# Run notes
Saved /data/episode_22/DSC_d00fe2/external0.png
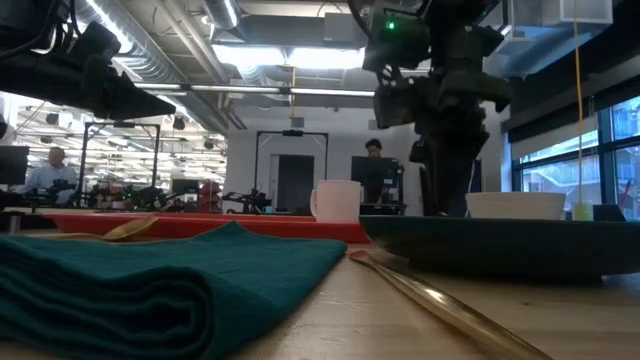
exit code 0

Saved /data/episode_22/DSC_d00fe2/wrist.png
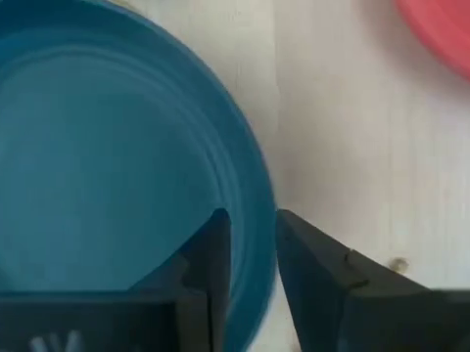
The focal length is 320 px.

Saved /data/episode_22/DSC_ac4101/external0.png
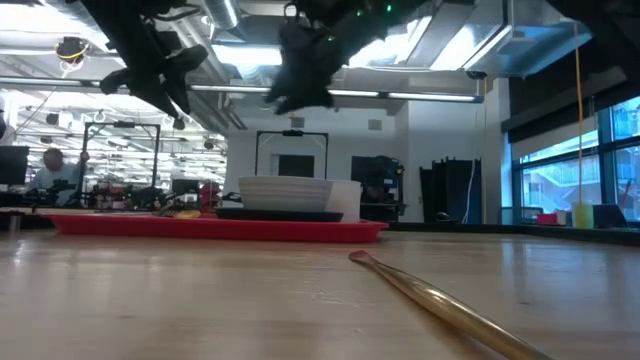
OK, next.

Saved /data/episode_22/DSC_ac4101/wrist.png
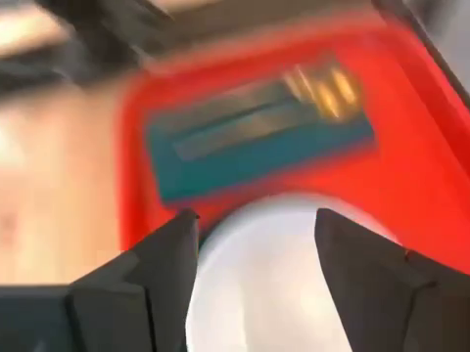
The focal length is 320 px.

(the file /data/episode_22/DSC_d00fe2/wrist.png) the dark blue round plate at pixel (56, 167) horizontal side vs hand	Left.
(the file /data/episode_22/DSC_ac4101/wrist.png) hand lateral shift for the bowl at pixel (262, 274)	0.024 m right.
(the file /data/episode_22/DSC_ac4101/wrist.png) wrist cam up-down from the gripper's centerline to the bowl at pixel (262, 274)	0.108 m down.
